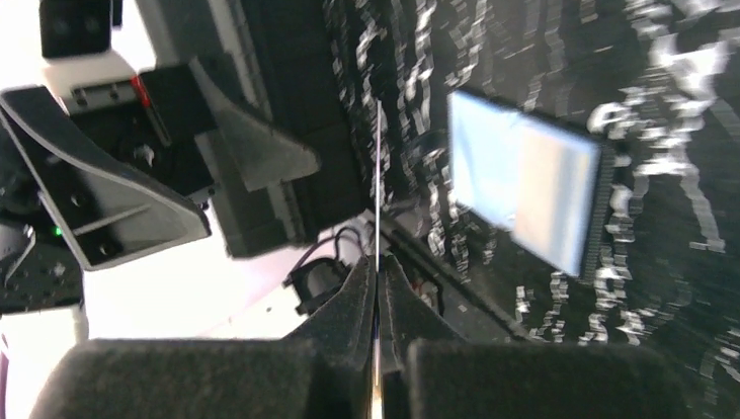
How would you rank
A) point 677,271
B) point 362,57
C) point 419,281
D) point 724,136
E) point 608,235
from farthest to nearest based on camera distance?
point 419,281, point 362,57, point 608,235, point 677,271, point 724,136

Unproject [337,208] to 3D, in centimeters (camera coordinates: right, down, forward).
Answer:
(-4.6, -0.1, 63.8)

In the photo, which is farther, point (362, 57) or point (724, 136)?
point (362, 57)

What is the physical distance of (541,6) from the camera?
0.817 ft

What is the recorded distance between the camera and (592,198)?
254 mm

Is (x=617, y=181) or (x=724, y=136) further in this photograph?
(x=617, y=181)

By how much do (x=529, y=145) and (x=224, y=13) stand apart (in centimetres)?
38.1

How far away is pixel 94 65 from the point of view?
0.884ft

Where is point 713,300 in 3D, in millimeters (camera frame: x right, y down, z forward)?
(173, 46, 213)

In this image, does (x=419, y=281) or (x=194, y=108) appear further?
(x=419, y=281)

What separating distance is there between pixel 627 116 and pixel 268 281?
75.4cm

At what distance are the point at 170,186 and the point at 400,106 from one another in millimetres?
246

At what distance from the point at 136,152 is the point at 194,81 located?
2.52 inches

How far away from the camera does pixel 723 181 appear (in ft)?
0.626

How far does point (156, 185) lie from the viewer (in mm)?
215

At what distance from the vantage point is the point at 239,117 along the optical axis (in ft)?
0.985

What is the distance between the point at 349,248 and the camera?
0.694 m

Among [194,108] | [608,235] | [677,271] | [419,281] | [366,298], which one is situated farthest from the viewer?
[419,281]

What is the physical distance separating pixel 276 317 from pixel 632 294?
391 mm

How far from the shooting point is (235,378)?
0.032 metres

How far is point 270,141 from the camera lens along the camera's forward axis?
29.6cm

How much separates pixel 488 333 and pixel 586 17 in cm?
31.8

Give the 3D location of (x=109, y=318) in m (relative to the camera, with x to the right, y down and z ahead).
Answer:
(-0.436, 0.182, 0.744)
